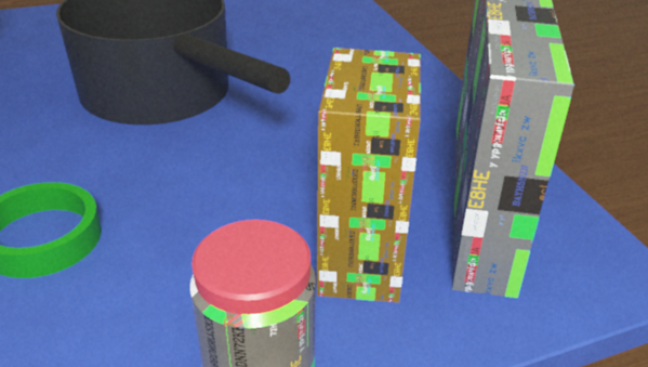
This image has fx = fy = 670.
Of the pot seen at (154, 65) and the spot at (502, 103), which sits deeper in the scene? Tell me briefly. The pot seen at (154, 65) is deeper.
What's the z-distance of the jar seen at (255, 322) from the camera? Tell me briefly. It's roughly 36.3 cm from the lens.
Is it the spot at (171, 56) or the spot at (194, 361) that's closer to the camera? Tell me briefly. The spot at (194, 361), it seems.
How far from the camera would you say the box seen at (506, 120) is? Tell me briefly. Looks like 42.8 cm.
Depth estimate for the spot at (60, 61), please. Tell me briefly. That's 82.7 cm.
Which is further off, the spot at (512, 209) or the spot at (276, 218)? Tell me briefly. The spot at (276, 218) is farther.
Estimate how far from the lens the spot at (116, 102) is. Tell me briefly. Roughly 70.0 cm.
